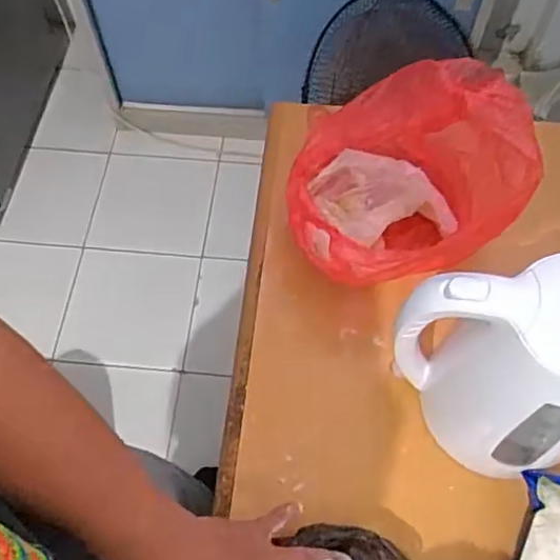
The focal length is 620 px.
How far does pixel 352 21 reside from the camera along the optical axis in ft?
4.324

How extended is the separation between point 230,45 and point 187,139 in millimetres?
412

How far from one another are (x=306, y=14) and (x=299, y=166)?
47.47 inches

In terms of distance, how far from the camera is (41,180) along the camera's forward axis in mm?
1589

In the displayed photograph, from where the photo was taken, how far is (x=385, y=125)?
664 millimetres

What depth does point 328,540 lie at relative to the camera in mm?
538

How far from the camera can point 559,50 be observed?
1727 mm

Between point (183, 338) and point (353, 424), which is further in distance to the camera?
point (183, 338)

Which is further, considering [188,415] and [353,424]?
[188,415]

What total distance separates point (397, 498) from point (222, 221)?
1063mm

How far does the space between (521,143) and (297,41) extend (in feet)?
4.573

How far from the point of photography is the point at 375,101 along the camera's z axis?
635 millimetres

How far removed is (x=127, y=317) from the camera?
1.451 metres

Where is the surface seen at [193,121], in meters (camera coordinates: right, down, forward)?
(-0.229, -0.418, 1.641)

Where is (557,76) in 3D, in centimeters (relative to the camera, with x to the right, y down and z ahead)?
(66.0, -48.4, 147.8)

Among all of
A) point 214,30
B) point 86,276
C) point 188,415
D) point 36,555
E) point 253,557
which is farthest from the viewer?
point 214,30

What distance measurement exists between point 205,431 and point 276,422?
71.2cm

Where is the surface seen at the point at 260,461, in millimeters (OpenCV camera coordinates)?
(-19, 176, 601)

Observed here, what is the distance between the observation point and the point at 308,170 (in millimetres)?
652

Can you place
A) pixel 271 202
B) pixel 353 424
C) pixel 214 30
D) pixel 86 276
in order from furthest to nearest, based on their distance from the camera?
pixel 214 30
pixel 86 276
pixel 271 202
pixel 353 424

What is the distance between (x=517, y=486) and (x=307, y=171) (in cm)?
36.9

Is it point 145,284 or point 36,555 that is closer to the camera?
point 36,555

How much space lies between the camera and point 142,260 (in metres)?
1.516
